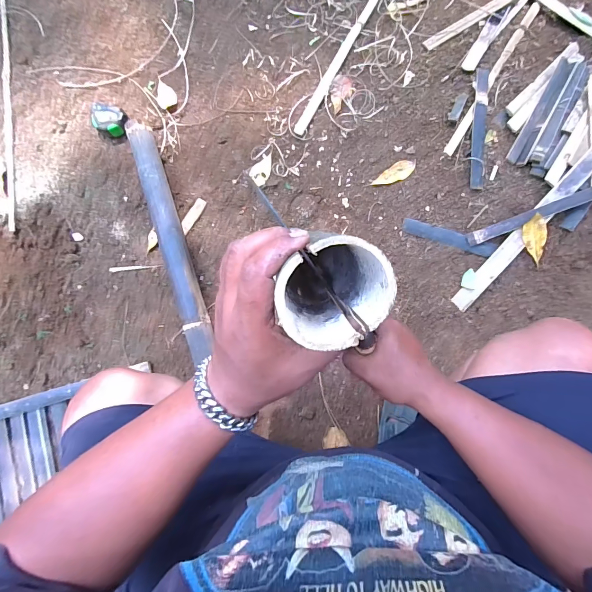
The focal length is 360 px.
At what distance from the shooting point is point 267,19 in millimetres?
840

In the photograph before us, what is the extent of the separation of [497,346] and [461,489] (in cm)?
17.3

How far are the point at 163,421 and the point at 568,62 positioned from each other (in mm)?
974

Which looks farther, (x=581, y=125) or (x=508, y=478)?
(x=581, y=125)

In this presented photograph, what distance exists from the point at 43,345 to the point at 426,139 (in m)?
0.95

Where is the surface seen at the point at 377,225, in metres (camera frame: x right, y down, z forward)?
(0.186, -0.162, 0.783)

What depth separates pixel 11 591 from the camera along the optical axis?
24.6 cm

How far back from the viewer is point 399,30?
779 millimetres

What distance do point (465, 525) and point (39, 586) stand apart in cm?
31.2

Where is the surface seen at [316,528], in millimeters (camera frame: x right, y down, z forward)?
(17, 167, 274)

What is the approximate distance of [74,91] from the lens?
87.3cm

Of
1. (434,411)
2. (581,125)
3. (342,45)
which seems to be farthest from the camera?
(342,45)

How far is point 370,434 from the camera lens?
78.2 cm

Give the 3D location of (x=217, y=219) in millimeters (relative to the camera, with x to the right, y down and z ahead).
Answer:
(-173, -178, 820)

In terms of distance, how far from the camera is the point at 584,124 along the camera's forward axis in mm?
634

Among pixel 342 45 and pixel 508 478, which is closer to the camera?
pixel 508 478

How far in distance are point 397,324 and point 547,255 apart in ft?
1.62

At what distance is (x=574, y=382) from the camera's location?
0.38 m

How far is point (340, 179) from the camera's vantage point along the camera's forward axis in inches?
31.44

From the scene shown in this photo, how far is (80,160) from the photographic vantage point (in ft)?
2.81

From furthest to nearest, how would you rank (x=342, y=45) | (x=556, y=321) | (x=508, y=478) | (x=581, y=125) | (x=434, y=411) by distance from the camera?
(x=342, y=45) → (x=581, y=125) → (x=556, y=321) → (x=434, y=411) → (x=508, y=478)

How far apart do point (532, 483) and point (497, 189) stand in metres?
0.60

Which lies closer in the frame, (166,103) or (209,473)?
(209,473)
